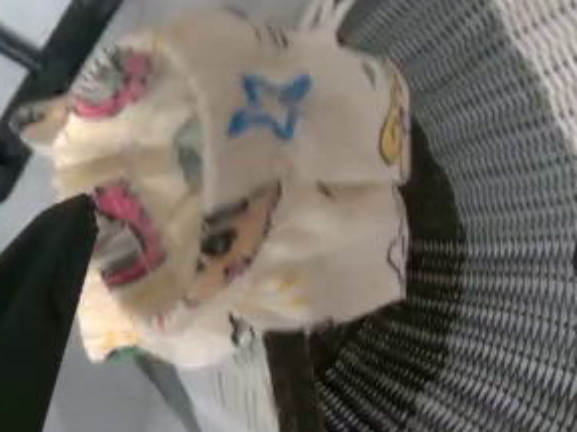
- How do point 433,390 and point 435,29 compare, which is closer to the camera?
- Point 435,29
- Need depth of point 397,31 from the camera. [centimeters] Don't use digits.
- Fifty-one centimetres
- Is the separation between point 495,117 and the camera under 67 centimetres? (yes/no)
- Yes
- Next, the distance between point 435,29 and point 137,386. [centimeters] Don't use digits.
- Forty-five centimetres
- the camera and point 300,280 less than 10 centimetres apart? (yes/no)
- No
- Measure point 495,117 to point 429,27, straight line. [centimeters] Don't use digits.
- Nine centimetres
- Tell me how far into the scene point 429,27 sits, measured from the camera. [centimeters] Don't use digits.
- Forty-nine centimetres
- For this image, determine the depth of point 137,386. [centimeters] Don't use digits.
- Sixty-six centimetres
